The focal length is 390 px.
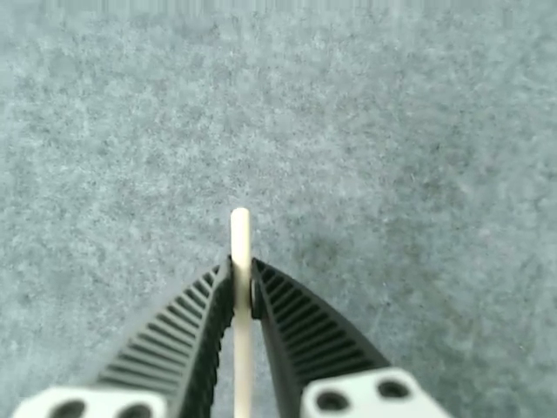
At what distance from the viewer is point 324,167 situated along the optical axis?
0.209m

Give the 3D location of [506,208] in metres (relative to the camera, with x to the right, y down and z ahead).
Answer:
(0.115, 0.001, 0.196)

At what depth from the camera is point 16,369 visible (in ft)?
0.632

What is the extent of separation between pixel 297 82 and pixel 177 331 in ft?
0.552

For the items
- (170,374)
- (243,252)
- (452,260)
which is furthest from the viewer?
(452,260)

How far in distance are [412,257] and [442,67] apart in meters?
0.106

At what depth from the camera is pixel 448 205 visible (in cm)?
19.8

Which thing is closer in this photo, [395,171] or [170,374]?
[170,374]

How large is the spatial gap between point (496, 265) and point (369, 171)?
0.246 ft

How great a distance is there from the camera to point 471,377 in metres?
0.183

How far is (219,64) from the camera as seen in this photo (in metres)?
0.230

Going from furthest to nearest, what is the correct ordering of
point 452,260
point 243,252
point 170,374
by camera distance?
point 452,260, point 243,252, point 170,374

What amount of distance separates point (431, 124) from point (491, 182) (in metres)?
0.042

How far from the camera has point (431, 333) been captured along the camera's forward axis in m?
0.186

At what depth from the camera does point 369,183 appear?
0.204m

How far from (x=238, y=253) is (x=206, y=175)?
92 millimetres

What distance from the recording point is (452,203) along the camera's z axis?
0.651 ft

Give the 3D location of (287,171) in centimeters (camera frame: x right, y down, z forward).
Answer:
(0.8, -1.9, 20.9)

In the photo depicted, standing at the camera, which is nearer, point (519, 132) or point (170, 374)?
point (170, 374)

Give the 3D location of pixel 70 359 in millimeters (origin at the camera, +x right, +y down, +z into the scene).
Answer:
(-97, 73, 192)

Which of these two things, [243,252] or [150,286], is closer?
[243,252]

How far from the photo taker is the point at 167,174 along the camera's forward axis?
213 millimetres

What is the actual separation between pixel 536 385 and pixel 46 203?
10.20 inches
